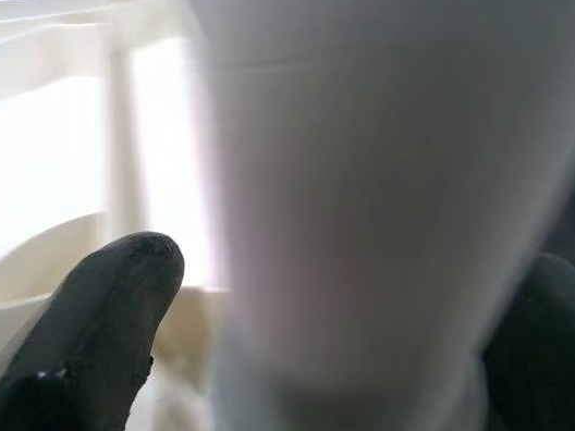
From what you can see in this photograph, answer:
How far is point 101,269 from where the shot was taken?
0.240 ft

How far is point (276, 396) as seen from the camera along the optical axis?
0.237ft

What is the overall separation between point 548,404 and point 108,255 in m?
0.075

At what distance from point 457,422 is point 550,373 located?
0.017 metres

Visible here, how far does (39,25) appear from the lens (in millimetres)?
237

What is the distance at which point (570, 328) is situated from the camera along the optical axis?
0.067 m

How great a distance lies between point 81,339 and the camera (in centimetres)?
6.4

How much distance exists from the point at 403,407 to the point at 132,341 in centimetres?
4.5

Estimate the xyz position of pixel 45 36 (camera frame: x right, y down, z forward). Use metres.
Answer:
(-0.132, -0.098, 0.232)

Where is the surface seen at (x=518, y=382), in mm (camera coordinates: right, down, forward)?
(38, 27, 75)

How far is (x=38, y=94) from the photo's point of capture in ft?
0.666

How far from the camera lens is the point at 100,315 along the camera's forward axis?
6.8 centimetres

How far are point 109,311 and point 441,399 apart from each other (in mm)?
56

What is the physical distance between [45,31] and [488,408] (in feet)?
0.874

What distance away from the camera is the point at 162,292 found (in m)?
0.080

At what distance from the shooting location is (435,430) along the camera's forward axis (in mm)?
74

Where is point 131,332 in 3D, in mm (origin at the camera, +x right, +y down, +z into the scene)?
(-26, 19, 73)

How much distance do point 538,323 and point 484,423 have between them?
0.064ft
